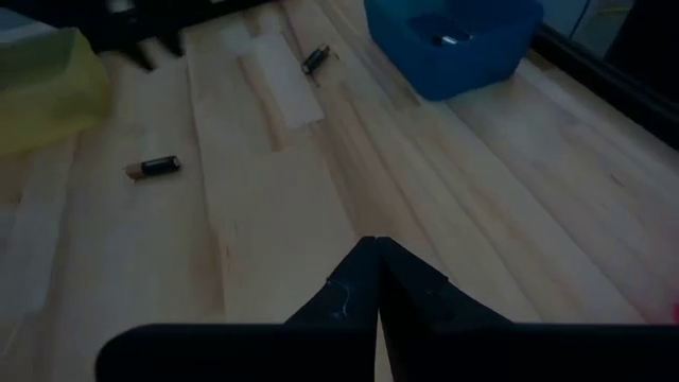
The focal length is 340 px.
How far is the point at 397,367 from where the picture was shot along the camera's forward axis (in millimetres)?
79

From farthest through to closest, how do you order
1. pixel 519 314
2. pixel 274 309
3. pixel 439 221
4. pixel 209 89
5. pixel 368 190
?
pixel 209 89 > pixel 368 190 > pixel 439 221 > pixel 274 309 > pixel 519 314

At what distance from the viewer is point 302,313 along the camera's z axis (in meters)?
0.06

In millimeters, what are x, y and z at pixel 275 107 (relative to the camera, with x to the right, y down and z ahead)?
(-75, -94, 382)

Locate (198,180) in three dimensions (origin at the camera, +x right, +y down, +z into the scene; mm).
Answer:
(-138, -11, 330)

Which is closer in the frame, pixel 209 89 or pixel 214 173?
pixel 214 173

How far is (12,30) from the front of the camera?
22.37 inches

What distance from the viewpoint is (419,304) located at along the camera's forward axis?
64mm

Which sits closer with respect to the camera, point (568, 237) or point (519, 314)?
point (519, 314)

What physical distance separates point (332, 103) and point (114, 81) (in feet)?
1.04

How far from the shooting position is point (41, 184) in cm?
35.5

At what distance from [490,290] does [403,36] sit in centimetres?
24.8

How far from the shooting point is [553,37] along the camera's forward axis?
37.1 centimetres

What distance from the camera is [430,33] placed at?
0.42m

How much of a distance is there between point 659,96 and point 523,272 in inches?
8.45

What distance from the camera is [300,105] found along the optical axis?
37.9 centimetres

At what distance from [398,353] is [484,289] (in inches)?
7.08
